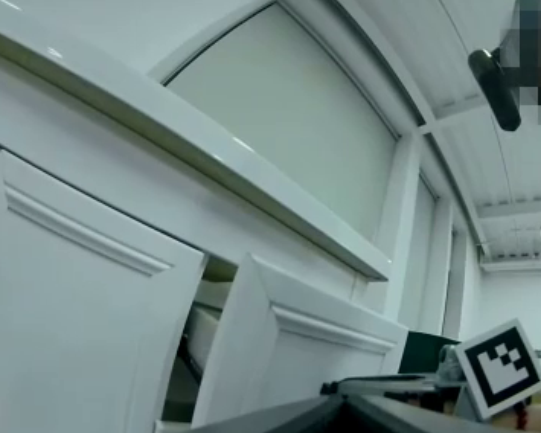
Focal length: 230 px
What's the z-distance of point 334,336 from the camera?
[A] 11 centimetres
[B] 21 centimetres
[B] 21 centimetres
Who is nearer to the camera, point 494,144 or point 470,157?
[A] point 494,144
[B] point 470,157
[A] point 494,144
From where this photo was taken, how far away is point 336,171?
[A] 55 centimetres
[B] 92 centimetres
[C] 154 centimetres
[C] 154 centimetres
